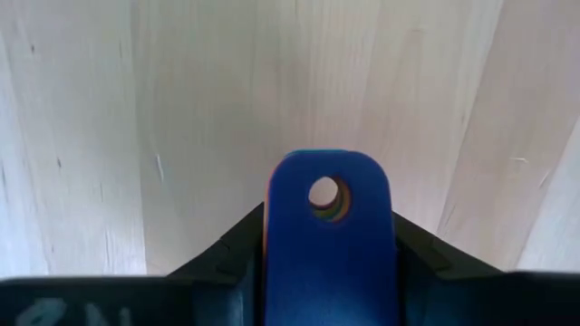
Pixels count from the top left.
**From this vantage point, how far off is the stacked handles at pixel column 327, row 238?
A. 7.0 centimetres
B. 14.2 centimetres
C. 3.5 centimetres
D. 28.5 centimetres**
A.

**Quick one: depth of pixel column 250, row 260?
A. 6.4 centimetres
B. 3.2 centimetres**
A.

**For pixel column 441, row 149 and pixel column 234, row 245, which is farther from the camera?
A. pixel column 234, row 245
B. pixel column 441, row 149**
B.

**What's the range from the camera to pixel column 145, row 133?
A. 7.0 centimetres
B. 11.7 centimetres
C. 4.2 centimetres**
B.

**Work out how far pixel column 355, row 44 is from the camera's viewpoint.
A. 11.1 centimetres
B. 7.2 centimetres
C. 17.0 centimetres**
A.

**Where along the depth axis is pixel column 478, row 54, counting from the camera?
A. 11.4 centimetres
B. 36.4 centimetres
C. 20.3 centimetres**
A.

